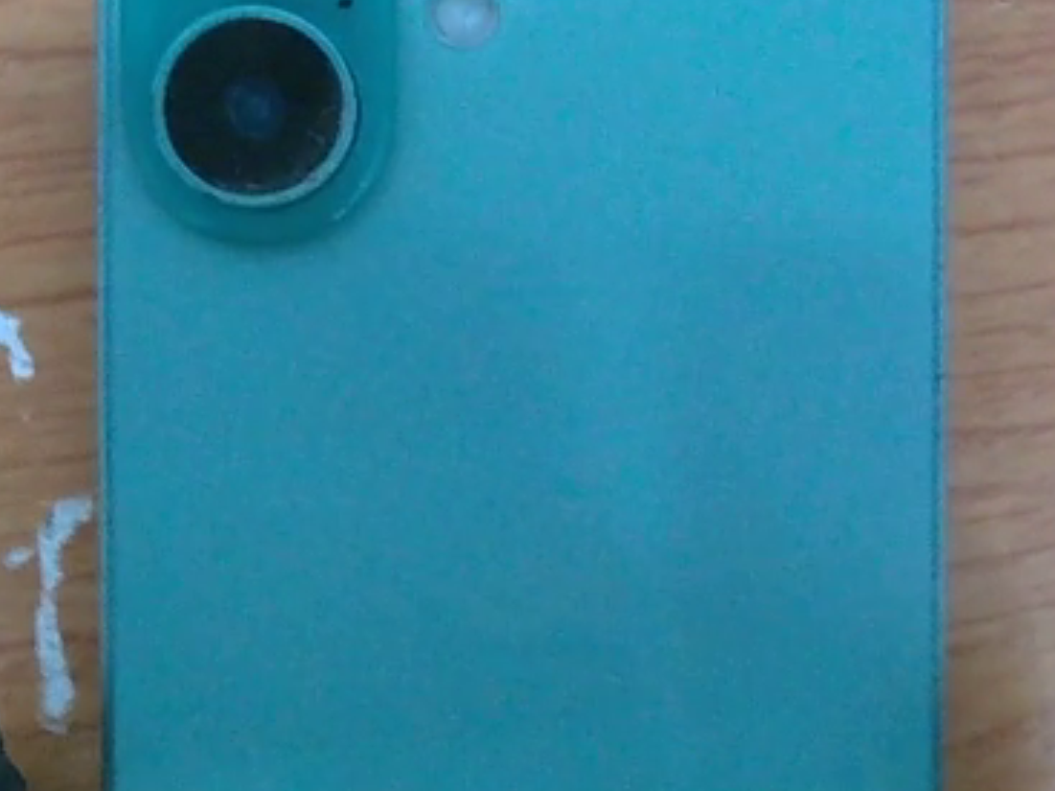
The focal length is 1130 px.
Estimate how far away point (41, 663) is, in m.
0.098
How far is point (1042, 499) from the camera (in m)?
0.104
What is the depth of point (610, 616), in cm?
9.2
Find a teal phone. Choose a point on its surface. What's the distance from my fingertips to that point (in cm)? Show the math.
Where the fingertips would meet: pixel (568, 775), depth ≈ 9.6 cm
Teal phone: pixel (524, 67), depth ≈ 9.1 cm
Forward = object depth − fingertip depth = 9.1 − 9.6 = -0.5 cm
Right of the fingertips ≈ -0.4 cm
Down from the fingertips ≈ -5.9 cm
Straight-line distance = √(forward² + right² + down²) = √((-0.5)² + (-0.4)² + (-5.9)²) = 5.9 cm
